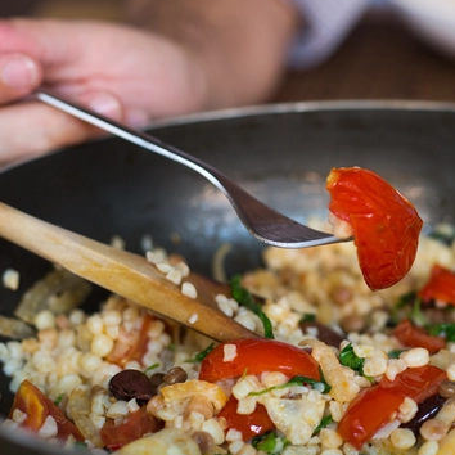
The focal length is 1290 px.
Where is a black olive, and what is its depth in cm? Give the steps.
Pixel: (131, 386)
Edges: (109, 382), (156, 391)
Size in pixels = √((156 - 109)² + (391 - 382)²) = 48 px
Real size ≈ 1.5 cm
Distance from the camera = focal length · real size / size in pixels = 1290 · 1.5 / 48 = 40.3 cm
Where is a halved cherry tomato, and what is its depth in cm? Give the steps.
Pixel: (375, 224)
Edges: (347, 167), (402, 278)
Size in pixels = √((402 - 347)² + (278 - 167)²) = 124 px
Real size ≈ 4.0 cm
Distance from the camera = focal length · real size / size in pixels = 1290 · 4.0 / 124 = 41.6 cm
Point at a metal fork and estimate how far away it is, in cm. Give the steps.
Pixel: (235, 196)
Edges: (37, 90), (338, 242)
Size in pixels = √((338 - 37)² + (242 - 90)²) = 337 px
Real size ≈ 11.8 cm
Distance from the camera = focal length · real size / size in pixels = 1290 · 11.8 / 337 = 45.2 cm
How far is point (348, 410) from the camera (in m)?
0.405
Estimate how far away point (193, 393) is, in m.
0.405
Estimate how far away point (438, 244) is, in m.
0.528
